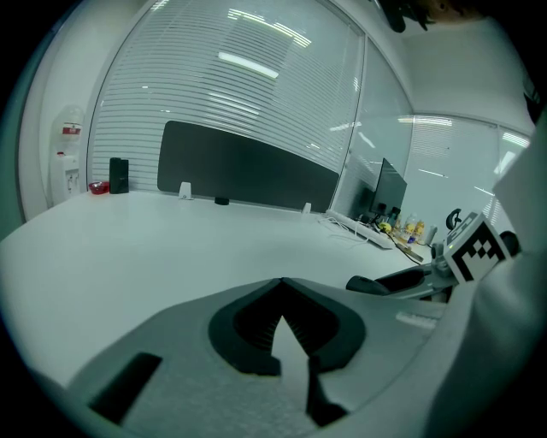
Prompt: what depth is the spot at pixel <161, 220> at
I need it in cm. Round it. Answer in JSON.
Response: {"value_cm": 23}

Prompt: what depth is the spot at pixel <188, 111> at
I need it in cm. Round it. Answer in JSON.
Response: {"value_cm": 31}

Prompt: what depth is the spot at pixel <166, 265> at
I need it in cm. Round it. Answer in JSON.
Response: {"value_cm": 14}

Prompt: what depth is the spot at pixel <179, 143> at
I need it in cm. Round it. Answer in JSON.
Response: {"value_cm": 33}

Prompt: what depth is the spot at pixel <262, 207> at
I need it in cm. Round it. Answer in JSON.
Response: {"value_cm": 54}

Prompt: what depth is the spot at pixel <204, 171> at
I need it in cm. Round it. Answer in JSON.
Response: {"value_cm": 40}

